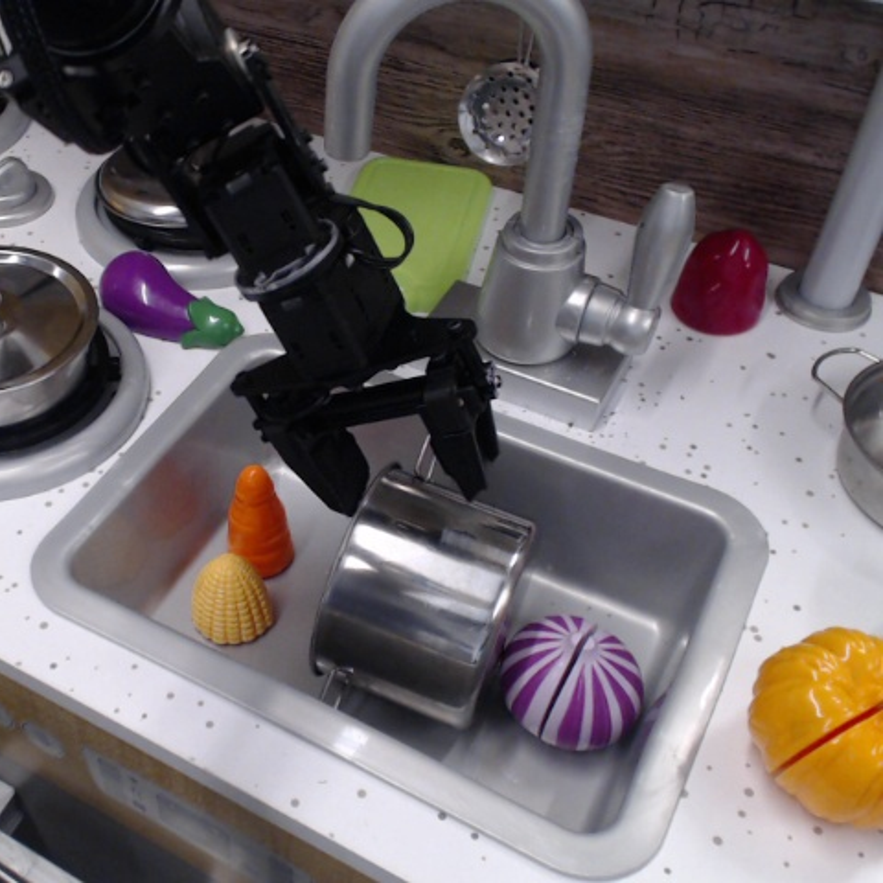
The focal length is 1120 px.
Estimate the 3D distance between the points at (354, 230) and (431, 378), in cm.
5.9
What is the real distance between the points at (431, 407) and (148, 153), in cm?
12.7
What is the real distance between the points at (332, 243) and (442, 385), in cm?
6.2
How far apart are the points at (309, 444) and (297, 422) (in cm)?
1.1
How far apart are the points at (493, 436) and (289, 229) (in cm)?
11.5
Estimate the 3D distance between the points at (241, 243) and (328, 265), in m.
0.029
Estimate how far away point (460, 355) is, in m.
0.383
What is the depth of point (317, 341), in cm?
39.0
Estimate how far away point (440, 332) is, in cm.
38.5
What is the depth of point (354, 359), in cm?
38.9
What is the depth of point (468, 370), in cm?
38.6
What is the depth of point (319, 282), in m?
0.373
